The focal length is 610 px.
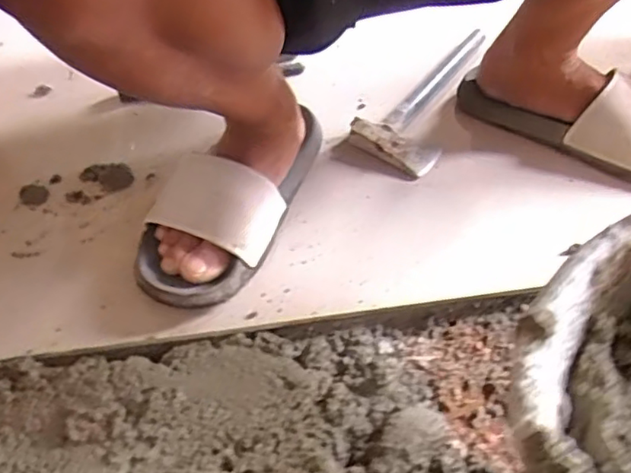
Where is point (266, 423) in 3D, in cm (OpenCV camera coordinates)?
(-3.5, 13.4, 43.8)

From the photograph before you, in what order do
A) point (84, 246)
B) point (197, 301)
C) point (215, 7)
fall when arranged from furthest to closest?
point (84, 246)
point (197, 301)
point (215, 7)

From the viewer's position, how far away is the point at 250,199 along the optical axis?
20.72 inches

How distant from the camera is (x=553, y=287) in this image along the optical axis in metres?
0.31

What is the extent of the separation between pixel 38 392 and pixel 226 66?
0.28 meters

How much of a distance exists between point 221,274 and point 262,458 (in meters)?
0.15

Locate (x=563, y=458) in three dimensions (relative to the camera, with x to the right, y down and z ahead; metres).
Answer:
(0.103, 0.092, 0.247)

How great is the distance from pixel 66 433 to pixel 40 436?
2.2 cm

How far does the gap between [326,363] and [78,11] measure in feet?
1.03

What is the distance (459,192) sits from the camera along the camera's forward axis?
1.942ft

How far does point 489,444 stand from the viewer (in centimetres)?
45.2

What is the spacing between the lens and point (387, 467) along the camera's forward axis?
412 millimetres

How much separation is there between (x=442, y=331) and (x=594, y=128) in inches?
10.31

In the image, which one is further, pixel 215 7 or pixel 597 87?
pixel 597 87

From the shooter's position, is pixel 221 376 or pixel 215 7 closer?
pixel 215 7

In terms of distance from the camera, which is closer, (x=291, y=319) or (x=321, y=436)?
(x=321, y=436)

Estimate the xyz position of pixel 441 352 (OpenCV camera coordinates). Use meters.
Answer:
(0.103, 0.095, 0.495)

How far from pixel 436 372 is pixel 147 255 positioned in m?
0.26

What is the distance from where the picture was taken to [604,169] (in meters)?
0.59

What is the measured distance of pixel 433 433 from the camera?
1.407ft

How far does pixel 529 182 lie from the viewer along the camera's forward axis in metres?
0.59

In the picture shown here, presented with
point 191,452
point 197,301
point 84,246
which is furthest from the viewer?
point 84,246

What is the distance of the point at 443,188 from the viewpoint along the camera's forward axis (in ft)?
1.96
